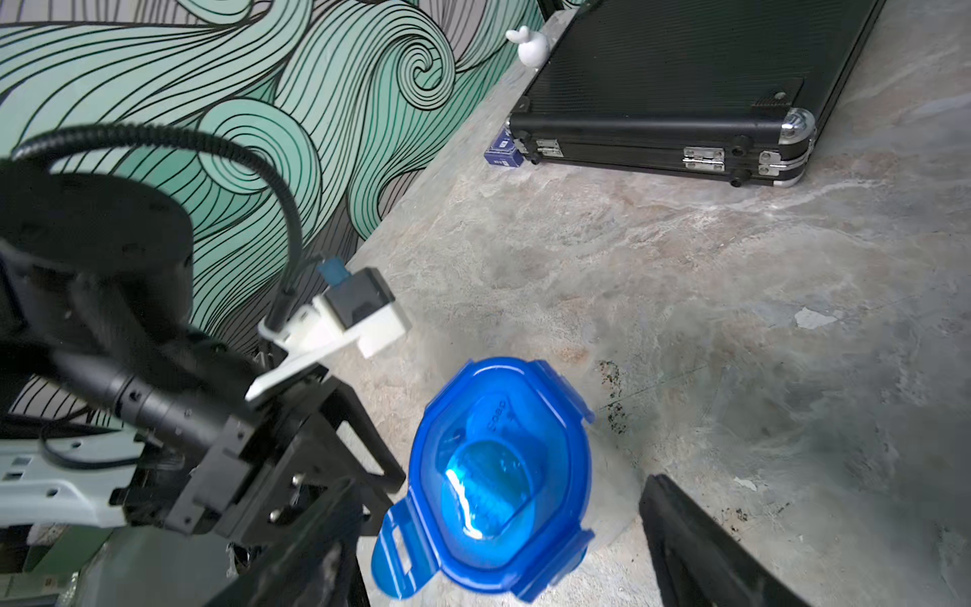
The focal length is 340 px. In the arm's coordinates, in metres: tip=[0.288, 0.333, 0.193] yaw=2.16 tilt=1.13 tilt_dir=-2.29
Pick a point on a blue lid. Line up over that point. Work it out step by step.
Blue lid: at (490, 511)
Where the gripper would land: (560, 510)
Error right in the picture ~ -0.027 m
Error up in the picture ~ 0.000 m
Picture right, in the arm's axes = (cos(yaw), sin(yaw)) = (cos(2.16), sin(2.16)) = (-0.556, 0.831)
Picture up, in the arm's axes = (-sin(yaw), cos(yaw)) = (-0.831, -0.556)
Move = error right * picture right + error up * picture up = -0.027 * (-0.556, 0.831) + 0.000 * (-0.831, -0.556) = (0.015, -0.022) m
Target = tip + move = (0.288, 0.333) + (0.015, -0.022) = (0.303, 0.311) m
Distance to move = sqrt(0.015**2 + (-0.022)**2) = 0.027 m
Lined up to begin with (within 0.02 m)? 0.027 >= 0.02, so no
